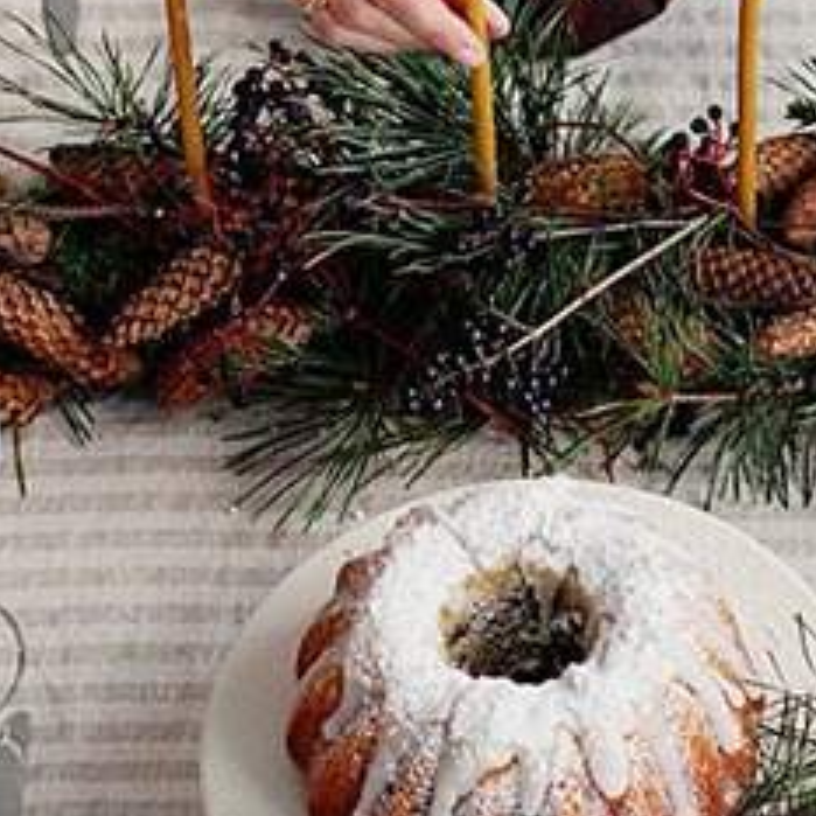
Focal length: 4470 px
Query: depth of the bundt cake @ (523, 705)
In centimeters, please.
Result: around 171.2cm
